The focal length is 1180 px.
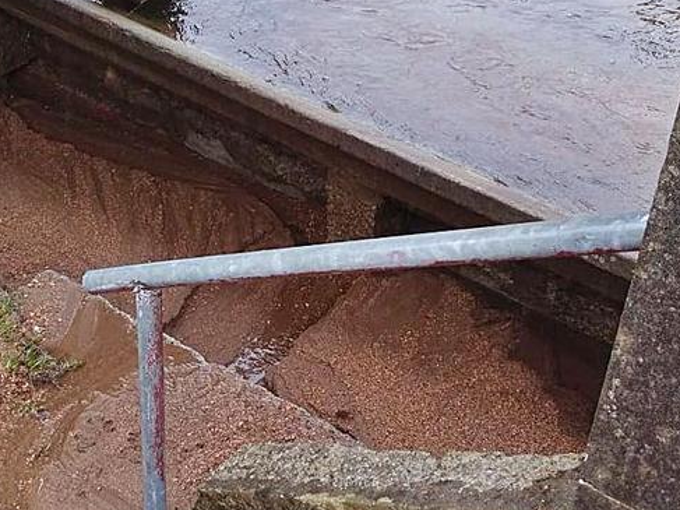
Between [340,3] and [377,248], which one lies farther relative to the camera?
[340,3]

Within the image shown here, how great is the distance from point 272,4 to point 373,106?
4.00 feet

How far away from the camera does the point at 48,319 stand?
4894 millimetres

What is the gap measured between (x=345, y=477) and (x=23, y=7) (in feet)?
16.8

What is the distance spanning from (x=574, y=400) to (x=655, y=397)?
153 inches

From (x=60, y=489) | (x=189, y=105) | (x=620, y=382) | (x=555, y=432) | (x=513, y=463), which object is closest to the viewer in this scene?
(x=620, y=382)

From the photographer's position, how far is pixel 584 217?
2.07 meters

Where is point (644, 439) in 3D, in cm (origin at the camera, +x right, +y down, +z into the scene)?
(48, 29, 190)

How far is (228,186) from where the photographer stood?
22.7ft

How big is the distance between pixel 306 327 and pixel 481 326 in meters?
0.90

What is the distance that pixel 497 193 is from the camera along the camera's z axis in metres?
5.49

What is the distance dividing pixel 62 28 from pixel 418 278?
9.27 feet

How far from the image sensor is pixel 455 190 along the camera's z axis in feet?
18.4

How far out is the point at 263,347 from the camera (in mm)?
6100

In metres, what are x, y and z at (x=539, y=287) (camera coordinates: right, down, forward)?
(0.97, 0.16, 5.88)

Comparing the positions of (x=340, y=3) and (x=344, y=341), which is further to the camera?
(x=340, y=3)

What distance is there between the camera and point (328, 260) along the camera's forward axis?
2.43m

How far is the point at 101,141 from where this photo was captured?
290 inches

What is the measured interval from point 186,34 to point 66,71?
117 centimetres

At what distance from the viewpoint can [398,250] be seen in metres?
2.33

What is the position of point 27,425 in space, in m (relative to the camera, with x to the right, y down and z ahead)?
(-1.22, 0.66, 4.51)

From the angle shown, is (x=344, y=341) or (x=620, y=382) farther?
(x=344, y=341)

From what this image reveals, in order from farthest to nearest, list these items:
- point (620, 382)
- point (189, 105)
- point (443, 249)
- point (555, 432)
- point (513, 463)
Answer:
point (189, 105) > point (555, 432) > point (513, 463) > point (443, 249) > point (620, 382)
